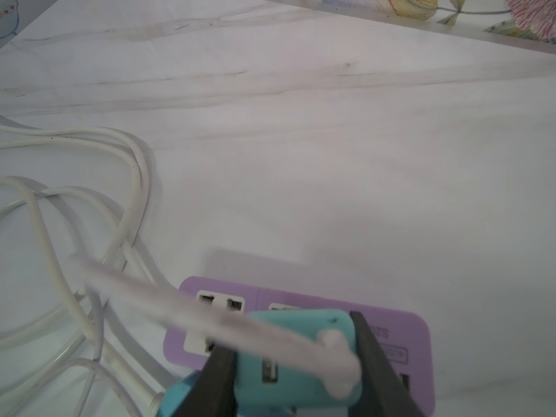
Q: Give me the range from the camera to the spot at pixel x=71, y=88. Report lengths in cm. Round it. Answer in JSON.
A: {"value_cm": 29}
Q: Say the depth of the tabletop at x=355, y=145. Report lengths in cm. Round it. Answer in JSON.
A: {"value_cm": 21}
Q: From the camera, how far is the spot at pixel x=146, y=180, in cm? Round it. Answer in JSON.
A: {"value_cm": 22}
